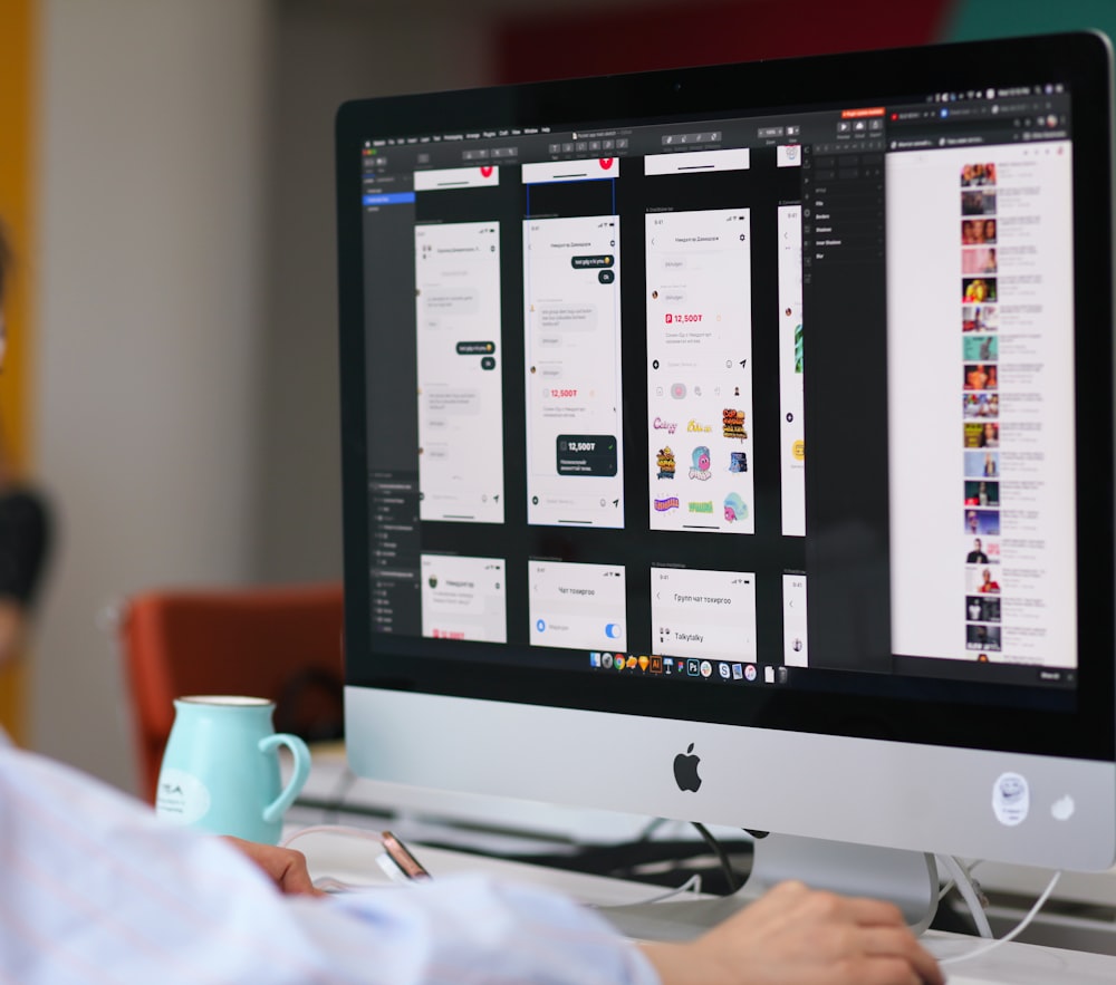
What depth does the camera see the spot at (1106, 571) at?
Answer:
About 1034 millimeters.
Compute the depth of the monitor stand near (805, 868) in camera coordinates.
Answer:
Approximately 1211 millimeters.
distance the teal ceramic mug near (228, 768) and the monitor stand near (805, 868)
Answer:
I get 372 millimeters.
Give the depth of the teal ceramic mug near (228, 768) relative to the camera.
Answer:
The camera is 1242 millimeters from the teal ceramic mug near (228, 768).
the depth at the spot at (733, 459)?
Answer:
I'd say 1126 millimeters.
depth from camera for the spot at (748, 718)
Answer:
1128 millimeters, roughly.
